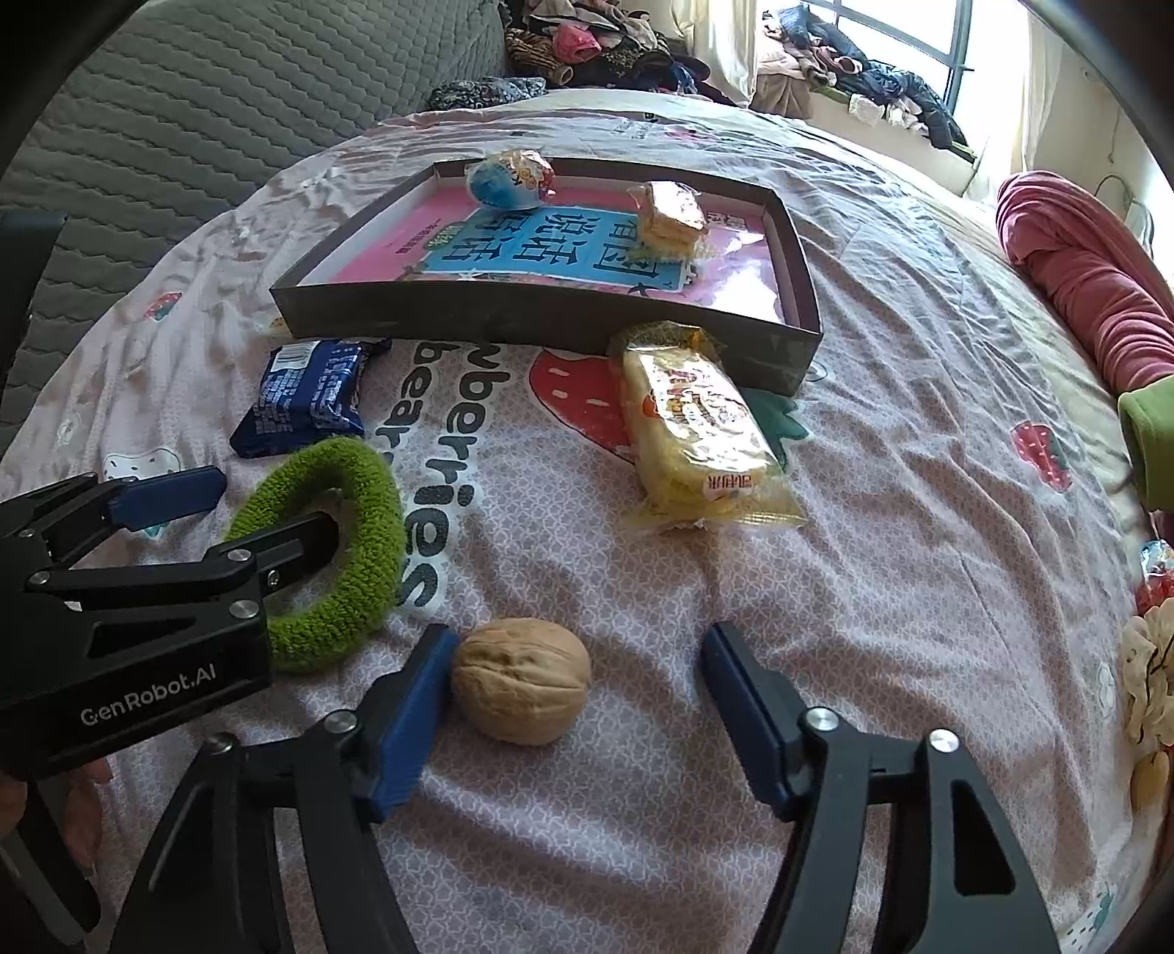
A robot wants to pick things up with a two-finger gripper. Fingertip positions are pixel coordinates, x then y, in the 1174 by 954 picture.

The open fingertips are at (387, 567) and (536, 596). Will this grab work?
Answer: No

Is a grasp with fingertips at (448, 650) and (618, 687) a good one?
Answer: Yes

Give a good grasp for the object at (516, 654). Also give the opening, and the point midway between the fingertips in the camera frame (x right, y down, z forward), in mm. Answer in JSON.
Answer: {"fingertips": [[429, 667], [630, 693]], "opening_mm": 52, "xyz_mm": [-14, 43, 107]}

